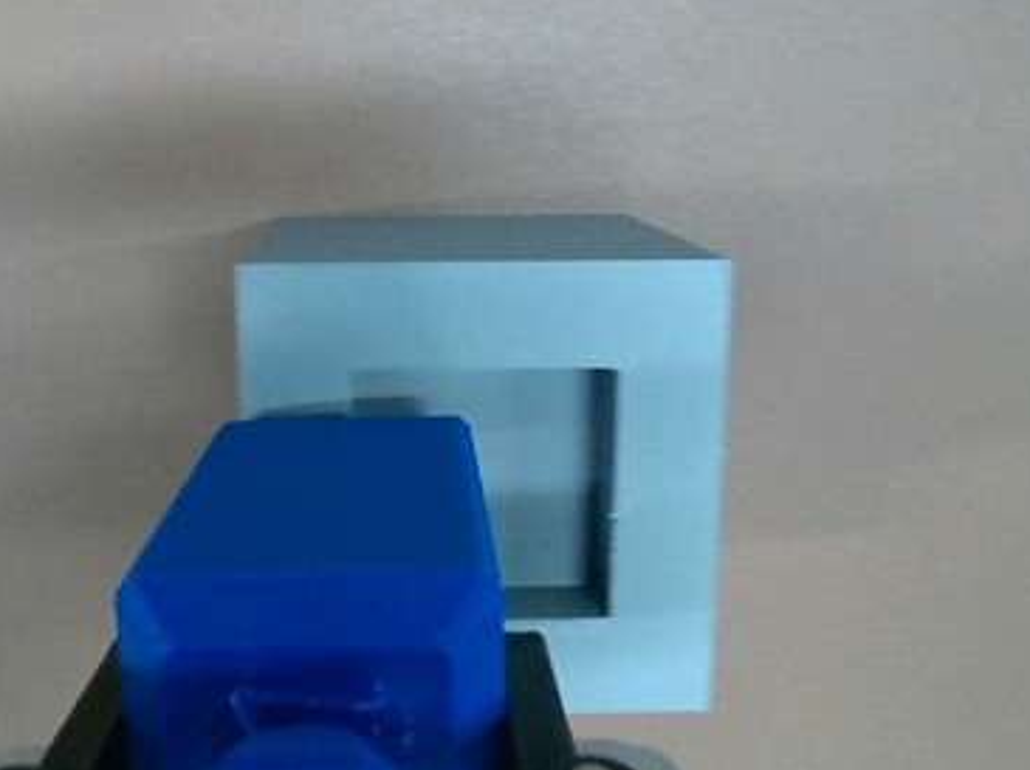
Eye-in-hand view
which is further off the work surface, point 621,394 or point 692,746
The one that's higher is point 621,394.
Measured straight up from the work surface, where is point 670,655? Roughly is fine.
Point 670,655 is 8 centimetres above the work surface.
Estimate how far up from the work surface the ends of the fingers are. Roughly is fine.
The fingertips are 13 centimetres off the work surface.
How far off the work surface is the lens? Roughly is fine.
The lens's height over the work surface is 27 centimetres.
